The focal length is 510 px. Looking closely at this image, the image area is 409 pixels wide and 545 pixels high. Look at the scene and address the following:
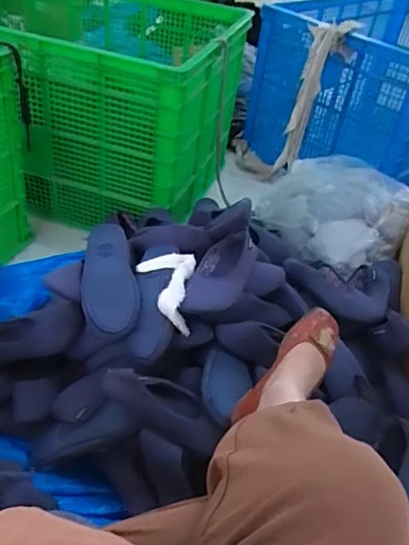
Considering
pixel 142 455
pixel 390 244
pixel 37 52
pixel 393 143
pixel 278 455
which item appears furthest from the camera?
pixel 393 143

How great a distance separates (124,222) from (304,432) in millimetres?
1135

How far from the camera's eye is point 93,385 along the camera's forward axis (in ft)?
2.947

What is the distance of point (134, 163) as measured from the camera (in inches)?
54.69

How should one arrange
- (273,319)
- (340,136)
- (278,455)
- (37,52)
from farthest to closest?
(340,136)
(37,52)
(273,319)
(278,455)

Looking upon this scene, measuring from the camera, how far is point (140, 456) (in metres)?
0.873

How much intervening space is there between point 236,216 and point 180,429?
41.8cm

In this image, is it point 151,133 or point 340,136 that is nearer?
point 151,133

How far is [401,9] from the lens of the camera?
246.2 centimetres

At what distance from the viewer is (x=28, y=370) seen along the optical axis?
3.187ft

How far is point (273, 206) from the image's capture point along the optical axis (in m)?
1.669

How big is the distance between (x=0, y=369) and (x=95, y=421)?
0.231 m

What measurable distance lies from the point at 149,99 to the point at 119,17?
1.164 meters

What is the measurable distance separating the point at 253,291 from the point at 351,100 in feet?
3.639

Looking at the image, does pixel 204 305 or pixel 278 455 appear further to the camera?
pixel 204 305

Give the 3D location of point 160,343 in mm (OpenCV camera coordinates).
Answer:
(-79, 126, 894)

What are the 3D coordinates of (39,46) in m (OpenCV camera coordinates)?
(-0.398, -0.542, 1.220)

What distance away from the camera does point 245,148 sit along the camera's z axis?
6.813 feet

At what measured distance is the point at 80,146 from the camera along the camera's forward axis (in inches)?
56.13

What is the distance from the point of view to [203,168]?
1.659 m

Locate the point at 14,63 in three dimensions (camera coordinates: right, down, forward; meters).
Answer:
(-0.439, -0.482, 1.169)

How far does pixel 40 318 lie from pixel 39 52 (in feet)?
2.246

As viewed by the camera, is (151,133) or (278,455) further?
(151,133)
